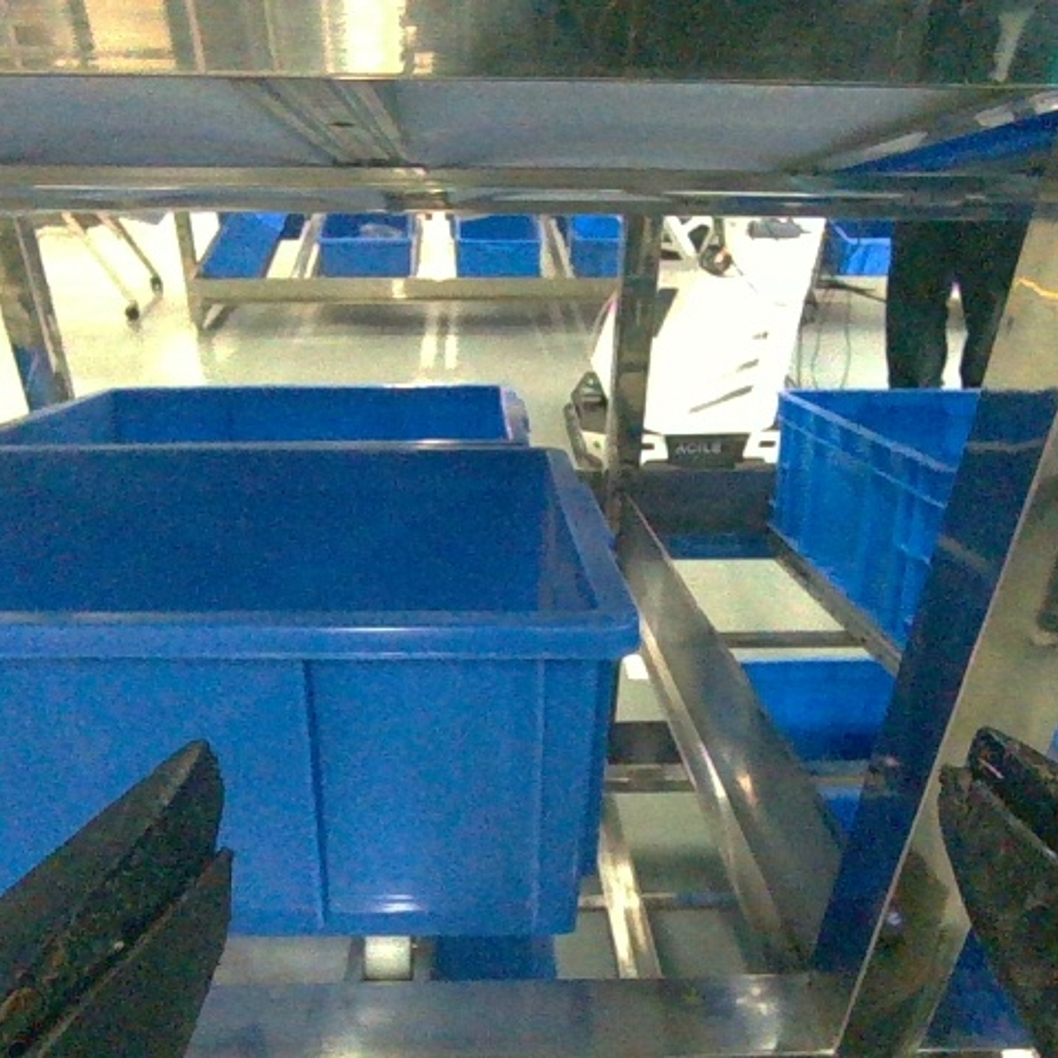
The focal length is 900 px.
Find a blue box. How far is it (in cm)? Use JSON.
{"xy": [214, 413], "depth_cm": 100.0}
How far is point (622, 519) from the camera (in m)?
1.018
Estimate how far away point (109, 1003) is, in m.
0.080
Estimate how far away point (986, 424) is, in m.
0.268
